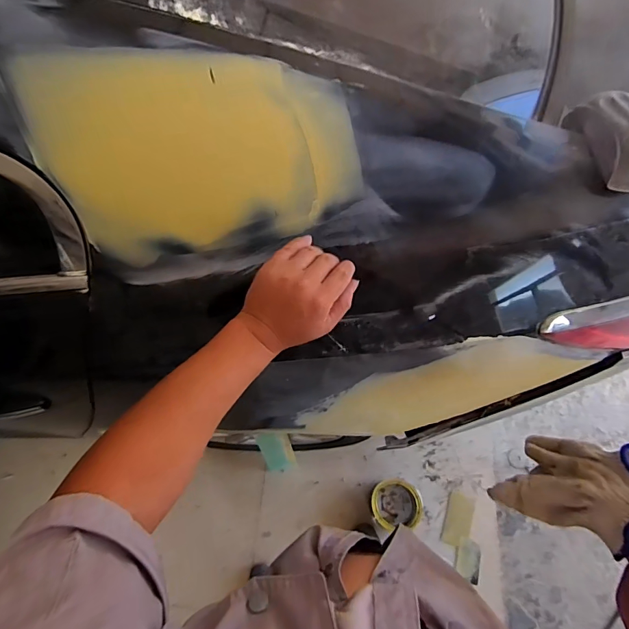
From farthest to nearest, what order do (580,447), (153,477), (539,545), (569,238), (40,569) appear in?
(539,545) > (569,238) > (580,447) > (153,477) > (40,569)

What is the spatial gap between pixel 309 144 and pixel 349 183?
0.066 meters

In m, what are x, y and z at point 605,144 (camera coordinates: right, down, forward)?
(0.376, -0.220, 0.534)

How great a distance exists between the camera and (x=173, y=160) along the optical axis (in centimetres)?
47.7

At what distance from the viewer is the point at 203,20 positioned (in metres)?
0.447

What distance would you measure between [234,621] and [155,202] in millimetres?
426

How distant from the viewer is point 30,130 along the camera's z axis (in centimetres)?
43.8

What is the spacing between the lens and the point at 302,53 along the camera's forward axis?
0.471m

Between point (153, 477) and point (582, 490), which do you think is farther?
point (582, 490)

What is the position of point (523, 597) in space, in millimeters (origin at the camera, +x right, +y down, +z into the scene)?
(687, 928, 1355)

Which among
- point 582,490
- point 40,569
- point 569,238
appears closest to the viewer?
point 40,569

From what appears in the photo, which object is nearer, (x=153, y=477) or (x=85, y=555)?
(x=85, y=555)

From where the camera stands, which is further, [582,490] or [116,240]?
[116,240]

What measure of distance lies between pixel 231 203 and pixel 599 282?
508 millimetres

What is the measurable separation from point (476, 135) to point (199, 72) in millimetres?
332

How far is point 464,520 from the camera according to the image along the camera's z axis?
1.454 metres

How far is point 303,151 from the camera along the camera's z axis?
47.9 cm

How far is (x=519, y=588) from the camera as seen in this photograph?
1.370m

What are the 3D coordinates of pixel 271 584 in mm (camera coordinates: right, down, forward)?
(-29, 185, 282)

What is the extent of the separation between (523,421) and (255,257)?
1.410 metres

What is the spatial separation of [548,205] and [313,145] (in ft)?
1.037

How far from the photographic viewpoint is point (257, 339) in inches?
17.55

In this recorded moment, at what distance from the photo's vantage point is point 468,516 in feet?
4.777
